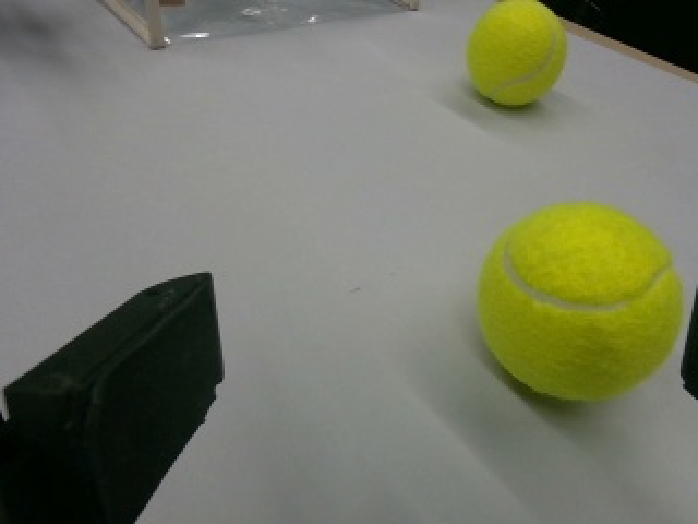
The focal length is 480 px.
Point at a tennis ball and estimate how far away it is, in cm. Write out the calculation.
Position in the image: (581, 289)
Edges: (478, 301), (681, 301)
Size in the image = 681 - 478 = 203 px
True size ≈ 6.0 cm
Distance = focal length × true size / size in the image = 480 × 6.0 / 203 = 14.2 cm
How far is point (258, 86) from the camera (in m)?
0.32
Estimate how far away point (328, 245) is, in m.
0.21
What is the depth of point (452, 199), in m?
0.25
